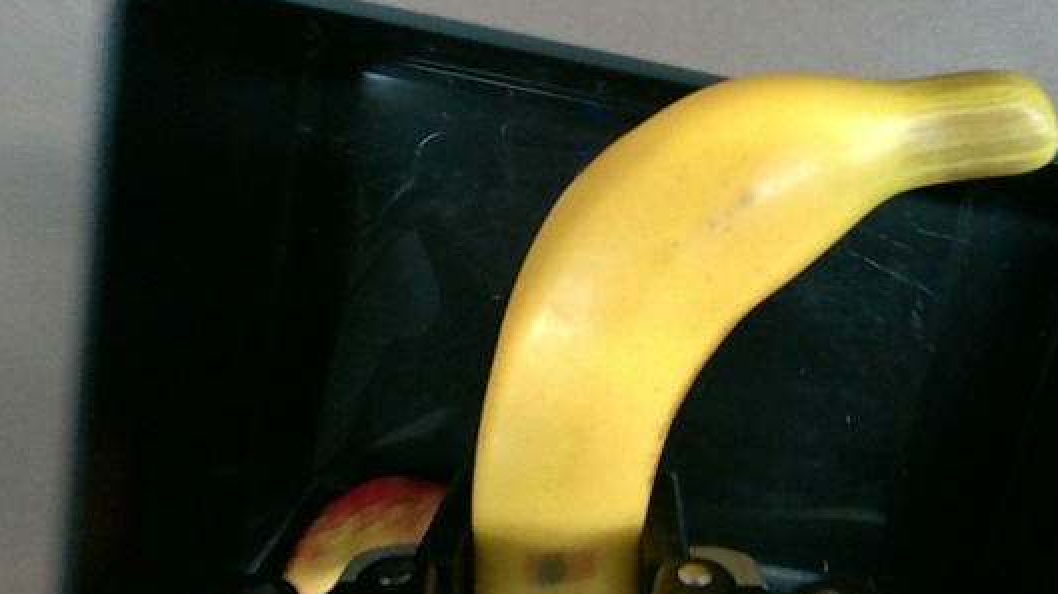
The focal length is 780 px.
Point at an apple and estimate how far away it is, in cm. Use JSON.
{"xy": [391, 511], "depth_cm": 25.8}
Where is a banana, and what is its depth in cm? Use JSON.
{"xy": [715, 201], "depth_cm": 11.8}
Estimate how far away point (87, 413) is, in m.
0.203
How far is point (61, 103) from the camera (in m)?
0.284
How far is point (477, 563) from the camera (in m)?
0.132
